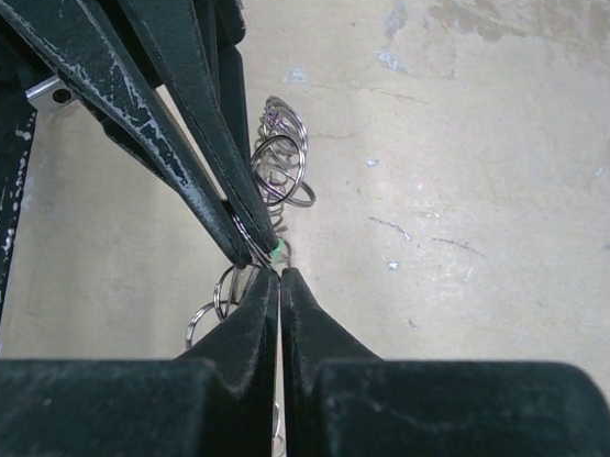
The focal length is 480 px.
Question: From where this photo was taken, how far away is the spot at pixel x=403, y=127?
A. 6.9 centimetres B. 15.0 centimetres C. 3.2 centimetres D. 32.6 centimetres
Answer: D

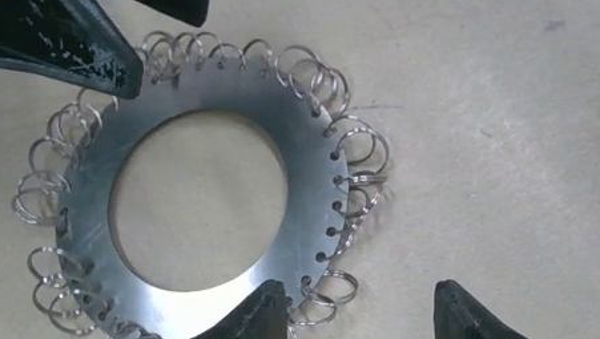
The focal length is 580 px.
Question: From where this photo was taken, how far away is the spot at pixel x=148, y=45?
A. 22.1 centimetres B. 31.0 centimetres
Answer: B

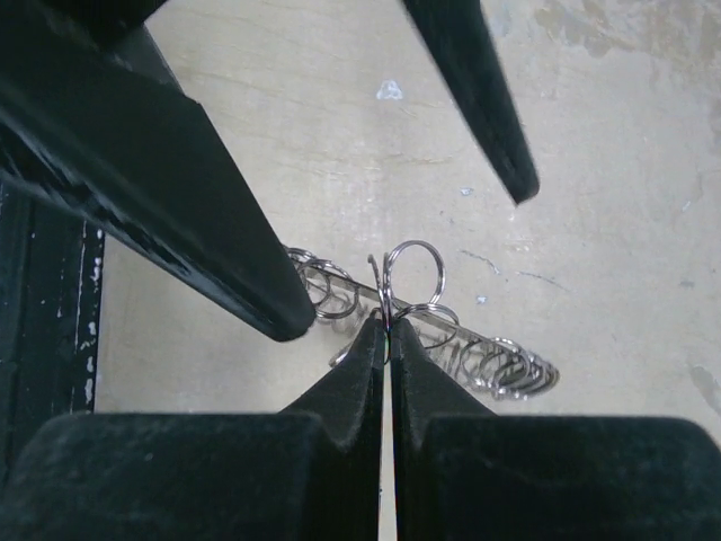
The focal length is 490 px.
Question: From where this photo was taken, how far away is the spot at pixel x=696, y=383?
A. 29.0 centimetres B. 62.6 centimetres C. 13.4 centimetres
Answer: A

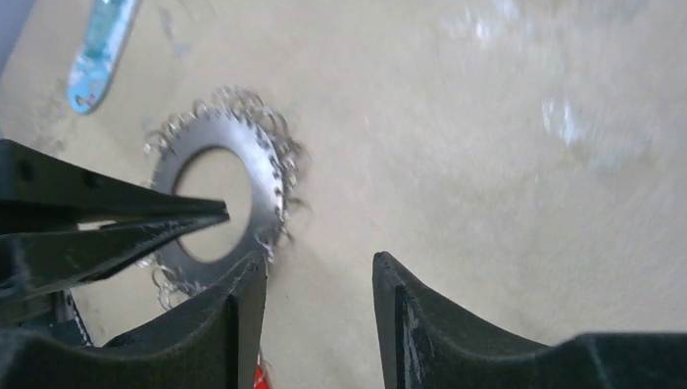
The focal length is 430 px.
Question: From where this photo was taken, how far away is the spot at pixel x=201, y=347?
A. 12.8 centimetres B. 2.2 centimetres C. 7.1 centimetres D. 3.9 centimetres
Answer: C

